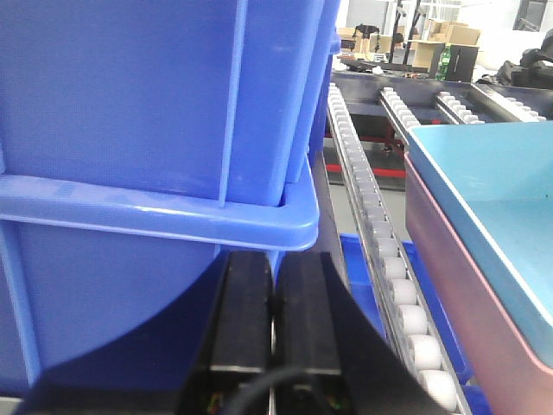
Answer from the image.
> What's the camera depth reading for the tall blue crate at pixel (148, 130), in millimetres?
About 195 mm.
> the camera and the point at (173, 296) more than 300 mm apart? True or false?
False.
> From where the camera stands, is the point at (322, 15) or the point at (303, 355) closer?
The point at (303, 355).
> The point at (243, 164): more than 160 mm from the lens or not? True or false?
True.
